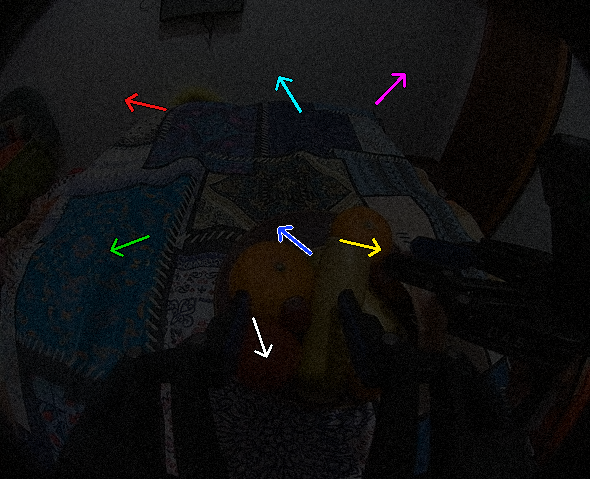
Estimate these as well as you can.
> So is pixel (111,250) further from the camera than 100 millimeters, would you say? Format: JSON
{"estimate": true}
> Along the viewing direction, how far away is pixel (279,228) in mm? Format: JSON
{"estimate_mm": 231}
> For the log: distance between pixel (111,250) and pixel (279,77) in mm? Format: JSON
{"estimate_mm": 1208}
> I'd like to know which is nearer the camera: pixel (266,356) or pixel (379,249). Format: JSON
{"estimate": "pixel (266,356)"}
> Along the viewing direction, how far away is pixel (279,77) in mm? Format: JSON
{"estimate_mm": 1002}
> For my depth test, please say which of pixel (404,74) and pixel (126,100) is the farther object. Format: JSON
{"estimate": "pixel (404,74)"}
